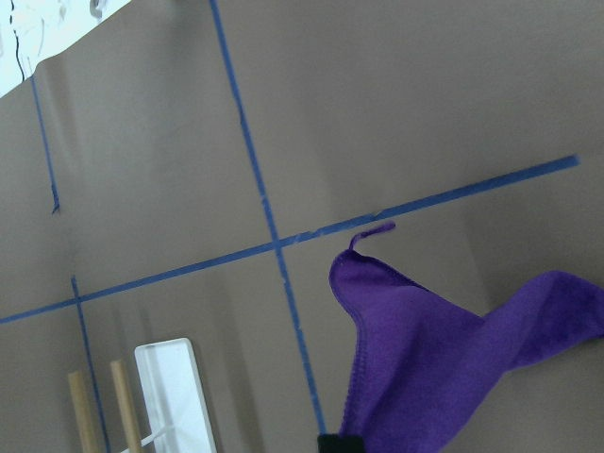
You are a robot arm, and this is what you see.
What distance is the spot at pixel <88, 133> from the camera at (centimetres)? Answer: Approx. 69.6 centimetres.
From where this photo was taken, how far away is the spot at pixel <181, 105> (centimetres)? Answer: Approx. 60.0 centimetres.
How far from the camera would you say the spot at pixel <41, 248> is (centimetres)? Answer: Approx. 76.5 centimetres.
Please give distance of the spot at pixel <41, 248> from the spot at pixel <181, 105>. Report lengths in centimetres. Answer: Approx. 39.3 centimetres.
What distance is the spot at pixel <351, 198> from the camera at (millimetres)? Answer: Approx. 486 millimetres.
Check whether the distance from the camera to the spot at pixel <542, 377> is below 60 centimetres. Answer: Yes.
